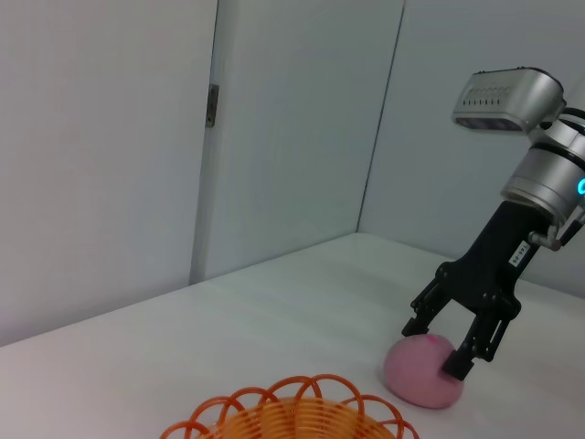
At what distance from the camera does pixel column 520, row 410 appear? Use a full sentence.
The camera sees pixel column 520, row 410 at a depth of 0.473 meters.
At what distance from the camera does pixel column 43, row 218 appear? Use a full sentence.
The camera sees pixel column 43, row 218 at a depth of 0.456 meters.
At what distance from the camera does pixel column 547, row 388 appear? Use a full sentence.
The camera sees pixel column 547, row 388 at a depth of 0.516 meters.
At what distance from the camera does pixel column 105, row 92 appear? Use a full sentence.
The camera sees pixel column 105, row 92 at a depth of 0.470 meters.
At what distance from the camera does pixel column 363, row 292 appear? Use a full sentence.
The camera sees pixel column 363, row 292 at a depth of 0.679 meters.
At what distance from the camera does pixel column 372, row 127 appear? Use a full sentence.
The camera sees pixel column 372, row 127 at a depth of 0.890 meters.
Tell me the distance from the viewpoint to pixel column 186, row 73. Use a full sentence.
In camera coordinates, pixel column 186, row 73 has a depth of 0.538 meters.
